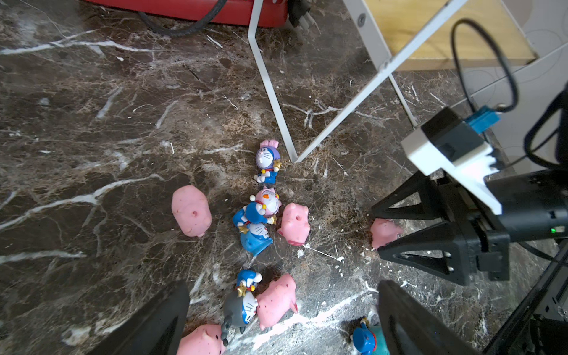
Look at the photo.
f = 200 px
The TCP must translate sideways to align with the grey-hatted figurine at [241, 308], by 4cm to the left.
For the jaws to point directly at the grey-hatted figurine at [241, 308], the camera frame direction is down.
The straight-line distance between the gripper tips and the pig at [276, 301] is 11cm.
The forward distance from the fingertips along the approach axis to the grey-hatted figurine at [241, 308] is 4cm.
